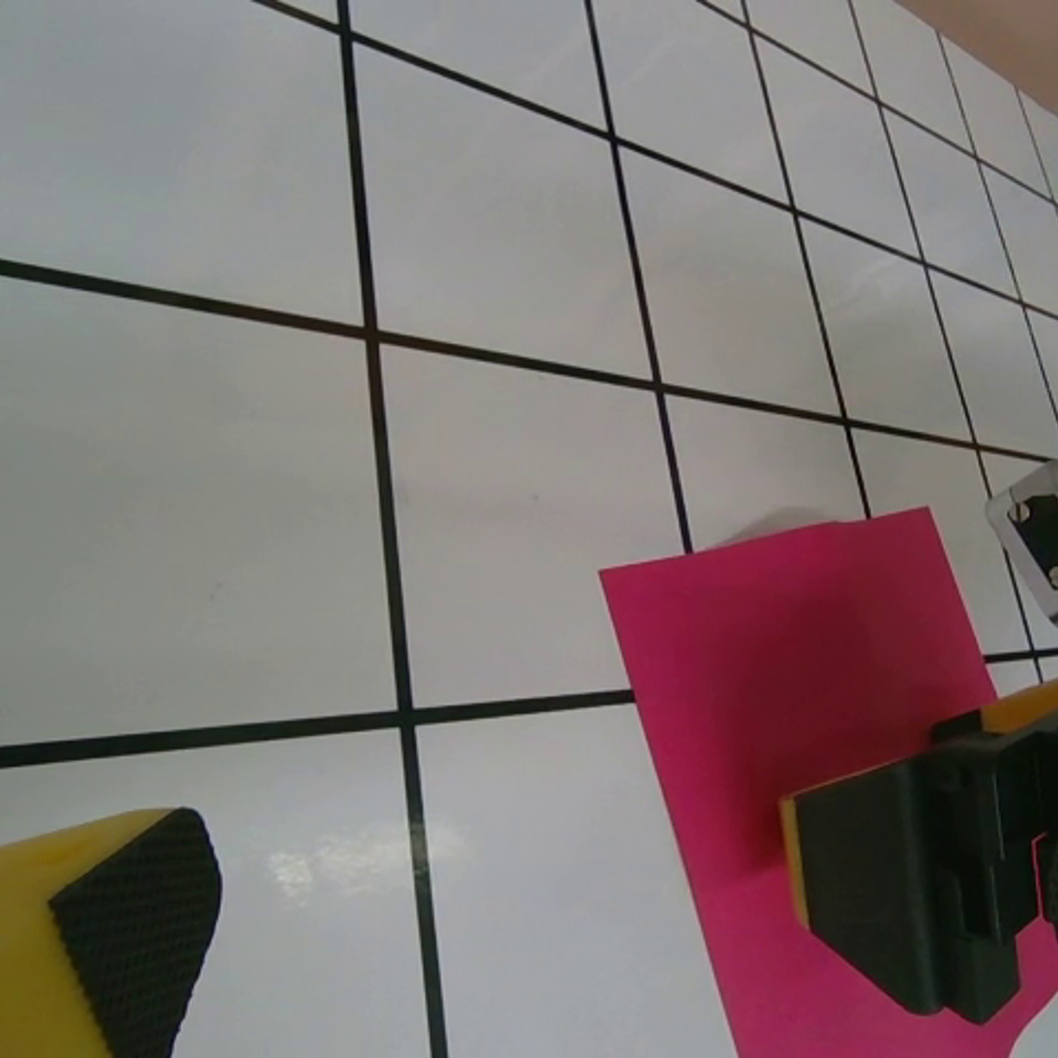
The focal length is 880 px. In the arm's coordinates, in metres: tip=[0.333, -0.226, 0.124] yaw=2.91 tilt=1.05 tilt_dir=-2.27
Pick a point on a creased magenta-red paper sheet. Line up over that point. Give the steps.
Creased magenta-red paper sheet: at (794, 660)
Going straight down, the gripper lands at: (281, 884)
Error right in the picture ≈ 0.157 m
Error up in the picture ≈ 0.074 m
Picture right, in the arm's axes = (cos(yaw), sin(yaw)) = (cos(2.91), sin(2.91)) = (-0.973, 0.230)
Picture up, in the arm's axes = (-sin(yaw), cos(yaw)) = (-0.230, -0.973)
Move = error right · picture right + error up · picture up = 0.157 · (-0.973, 0.230) + 0.074 · (-0.230, -0.973) = (-0.170, -0.036) m
New position = tip + move = (0.333, -0.226) + (-0.170, -0.036) = (0.163, -0.262) m
Length of the move = √((-0.170)² + (-0.036)²) = 0.174 m
Lined up to begin with (within 0.02 m)? 0.174 ≥ 0.02, so no
